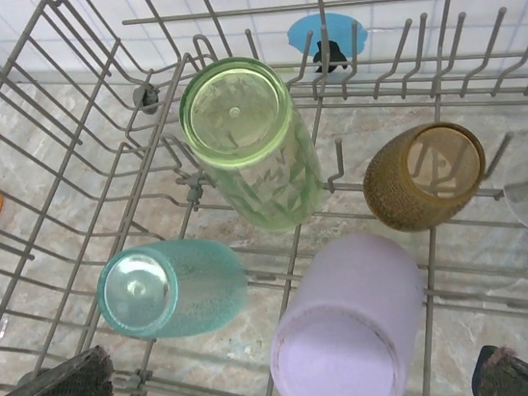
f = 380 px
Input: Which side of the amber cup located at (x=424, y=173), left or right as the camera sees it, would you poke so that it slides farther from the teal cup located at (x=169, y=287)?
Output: Left
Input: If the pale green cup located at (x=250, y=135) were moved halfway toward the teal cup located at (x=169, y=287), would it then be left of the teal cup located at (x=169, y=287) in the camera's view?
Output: No
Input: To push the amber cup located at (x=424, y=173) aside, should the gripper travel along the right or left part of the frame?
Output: Right
